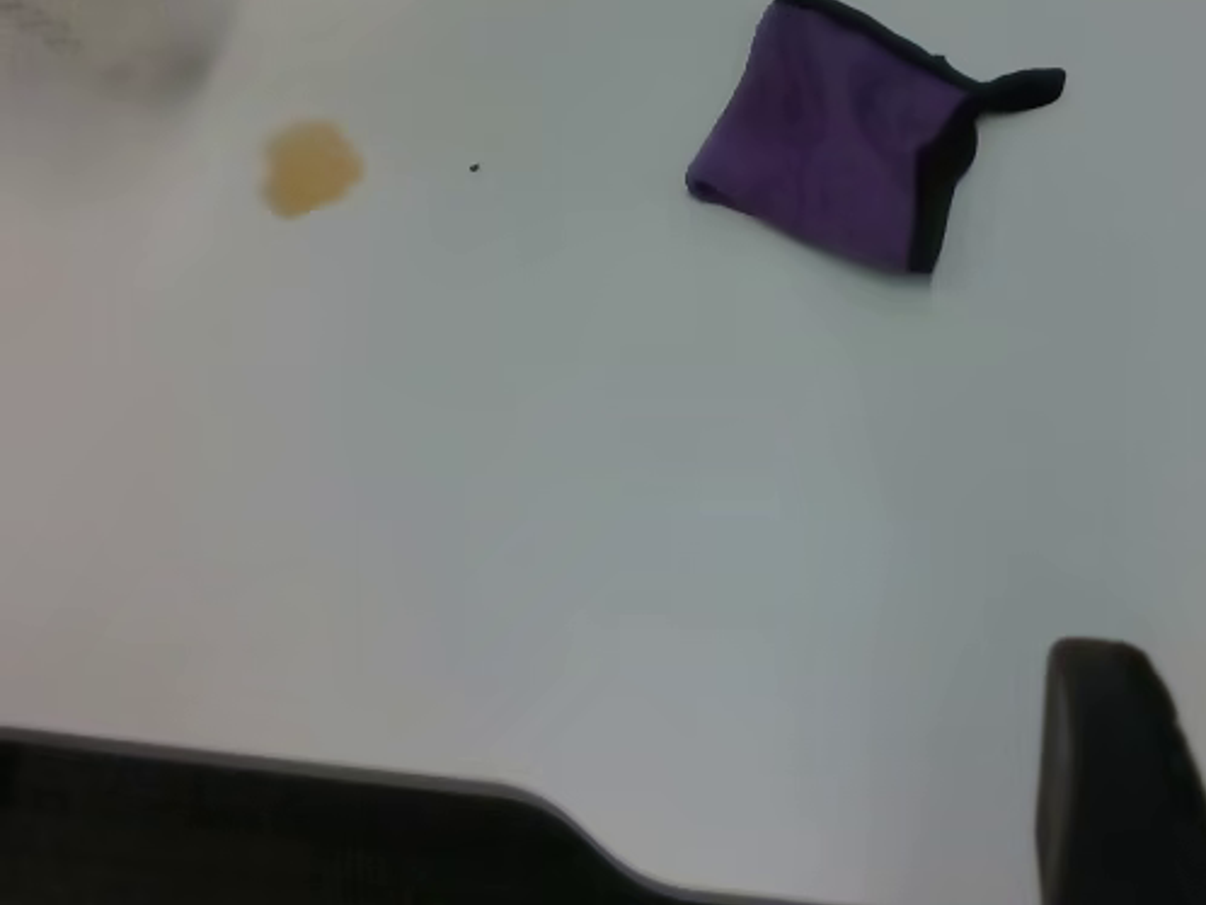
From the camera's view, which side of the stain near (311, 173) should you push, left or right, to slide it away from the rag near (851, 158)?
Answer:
right
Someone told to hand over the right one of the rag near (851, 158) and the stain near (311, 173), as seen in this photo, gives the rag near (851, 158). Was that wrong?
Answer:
no
